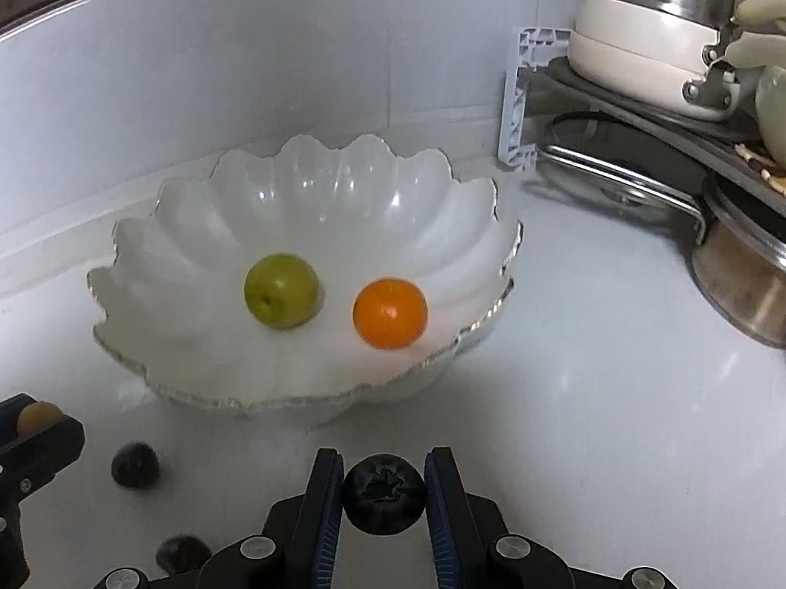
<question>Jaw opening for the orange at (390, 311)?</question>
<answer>About 4.6 centimetres.</answer>
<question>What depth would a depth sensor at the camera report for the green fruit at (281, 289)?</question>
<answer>Approximately 27.0 centimetres.</answer>
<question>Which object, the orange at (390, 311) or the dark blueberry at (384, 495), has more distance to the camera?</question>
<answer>The orange is the farther one.</answer>
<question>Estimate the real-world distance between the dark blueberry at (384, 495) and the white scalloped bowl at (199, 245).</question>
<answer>Somewhere around 30.3 centimetres.</answer>
